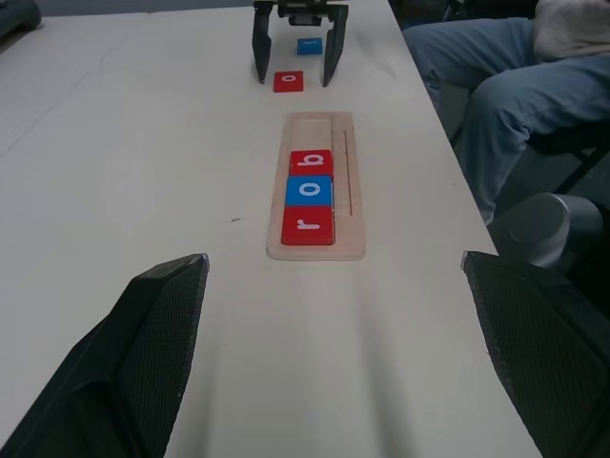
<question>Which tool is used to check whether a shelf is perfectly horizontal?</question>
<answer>a spirit level</answer>
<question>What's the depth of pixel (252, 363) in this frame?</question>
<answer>approximately 0.172 m</answer>
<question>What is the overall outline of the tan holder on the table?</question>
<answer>rectangle with rounded corners</answer>
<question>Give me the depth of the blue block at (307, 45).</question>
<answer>approximately 0.411 m</answer>
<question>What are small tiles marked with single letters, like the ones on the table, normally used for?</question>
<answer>spelling out words</answer>
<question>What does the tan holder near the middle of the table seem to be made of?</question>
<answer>wood</answer>
